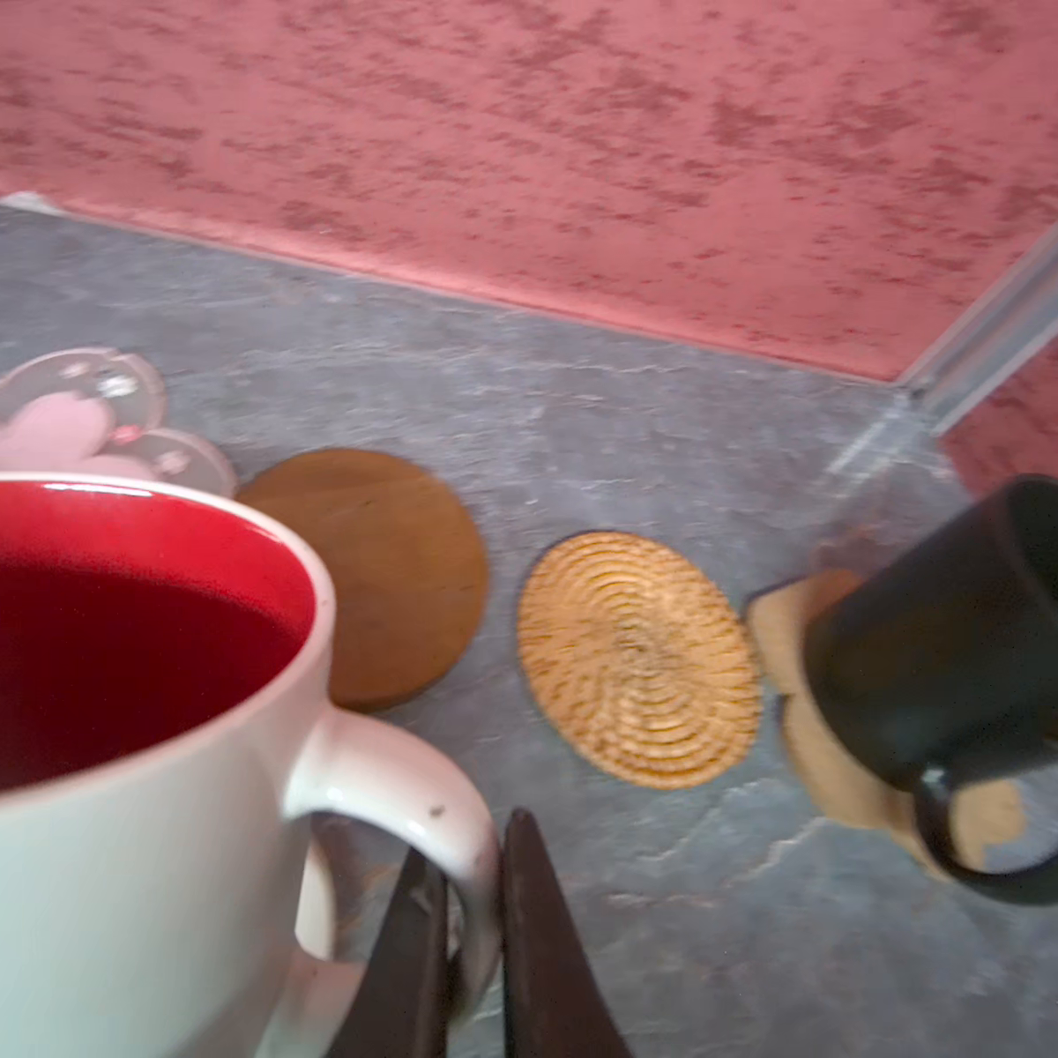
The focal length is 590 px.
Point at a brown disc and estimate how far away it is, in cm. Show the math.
Pixel: (382, 519)
Opposite edges: (327, 450), (436, 679)
Apparent span = sqrt((436 - 327)**2 + (679 - 450)**2) = 254 px
Physical span ~ 10.7 cm
Distance from the camera = focal length * physical span / apparent span = 590 * 10.7 / 254 = 24.9 cm
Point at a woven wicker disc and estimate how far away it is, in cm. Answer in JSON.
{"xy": [635, 648], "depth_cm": 25.2}
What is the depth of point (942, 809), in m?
0.22
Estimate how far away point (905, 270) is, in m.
0.40
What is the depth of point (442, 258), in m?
0.38
